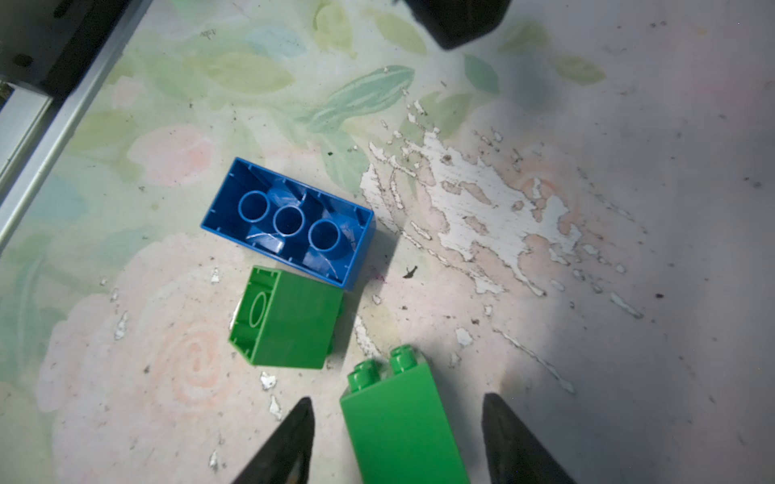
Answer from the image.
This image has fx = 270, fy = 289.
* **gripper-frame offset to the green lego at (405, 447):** right: 4 mm, down: 4 mm, back: 10 mm
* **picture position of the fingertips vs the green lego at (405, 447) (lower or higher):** higher
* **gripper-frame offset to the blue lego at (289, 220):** left: 43 mm, up: 46 mm, forward: 49 mm
